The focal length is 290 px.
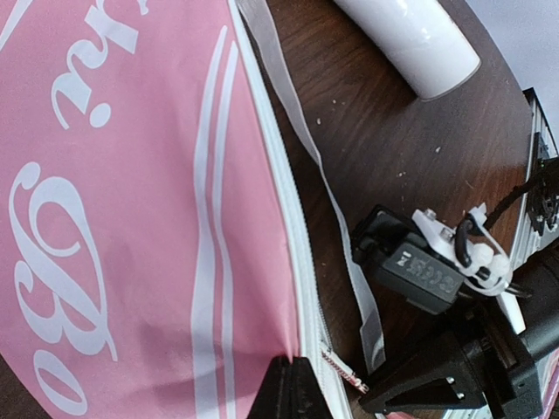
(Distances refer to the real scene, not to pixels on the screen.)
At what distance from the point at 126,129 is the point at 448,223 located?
0.805 feet

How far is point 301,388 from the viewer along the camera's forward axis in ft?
0.236

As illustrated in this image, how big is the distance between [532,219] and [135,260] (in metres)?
0.473

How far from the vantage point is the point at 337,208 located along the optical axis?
178 mm

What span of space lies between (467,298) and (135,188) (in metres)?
0.179

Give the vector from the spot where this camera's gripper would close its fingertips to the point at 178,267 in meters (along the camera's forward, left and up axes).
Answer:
(0.035, 0.051, 0.030)

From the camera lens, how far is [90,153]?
113mm

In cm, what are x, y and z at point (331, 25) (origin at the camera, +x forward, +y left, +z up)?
(19.5, -3.5, 15.1)

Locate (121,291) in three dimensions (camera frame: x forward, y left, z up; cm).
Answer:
(11.3, 7.3, -3.2)

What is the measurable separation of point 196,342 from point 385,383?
4.28 inches

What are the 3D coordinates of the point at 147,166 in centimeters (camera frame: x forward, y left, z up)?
(12.5, 6.5, 2.4)

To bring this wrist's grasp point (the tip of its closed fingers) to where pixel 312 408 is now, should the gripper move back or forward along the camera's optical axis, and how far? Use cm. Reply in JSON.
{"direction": "back", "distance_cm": 3.1}

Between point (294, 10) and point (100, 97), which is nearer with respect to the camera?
point (100, 97)

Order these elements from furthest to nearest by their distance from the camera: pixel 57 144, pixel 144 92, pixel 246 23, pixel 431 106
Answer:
pixel 431 106 > pixel 246 23 > pixel 144 92 > pixel 57 144

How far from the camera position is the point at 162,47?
134mm

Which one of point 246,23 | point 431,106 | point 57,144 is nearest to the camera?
point 57,144

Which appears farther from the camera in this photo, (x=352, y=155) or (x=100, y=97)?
(x=352, y=155)

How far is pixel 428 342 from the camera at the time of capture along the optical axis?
0.454 feet

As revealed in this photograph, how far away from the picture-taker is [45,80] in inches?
4.06

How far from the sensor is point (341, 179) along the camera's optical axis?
182 millimetres

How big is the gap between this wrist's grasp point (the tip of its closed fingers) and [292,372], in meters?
0.015

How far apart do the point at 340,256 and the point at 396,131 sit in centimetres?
11.0

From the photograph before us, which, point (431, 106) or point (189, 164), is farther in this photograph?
point (431, 106)

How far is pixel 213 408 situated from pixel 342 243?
0.119 metres

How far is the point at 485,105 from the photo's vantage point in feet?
0.963

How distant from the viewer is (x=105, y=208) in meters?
0.114

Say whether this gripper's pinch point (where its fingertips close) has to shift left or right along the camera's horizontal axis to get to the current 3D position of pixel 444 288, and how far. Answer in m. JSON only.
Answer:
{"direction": "right", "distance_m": 0.064}
